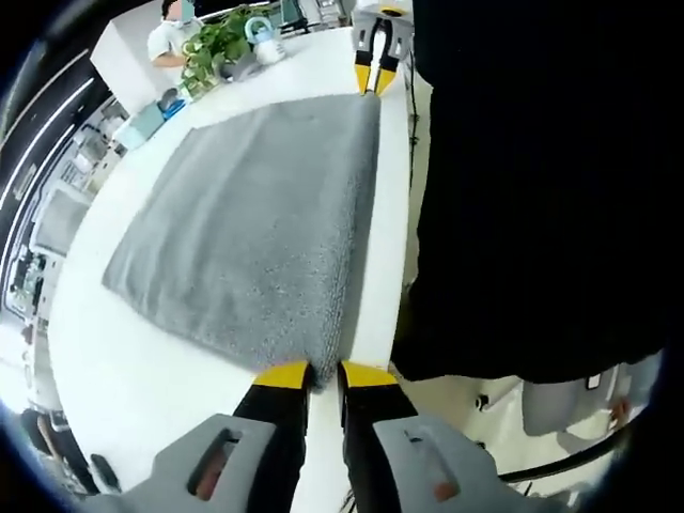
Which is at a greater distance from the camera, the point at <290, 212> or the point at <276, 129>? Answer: point at <276, 129>
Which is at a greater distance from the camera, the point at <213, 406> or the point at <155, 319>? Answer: point at <155, 319>
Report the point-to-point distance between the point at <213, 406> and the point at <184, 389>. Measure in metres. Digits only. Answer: 0.033
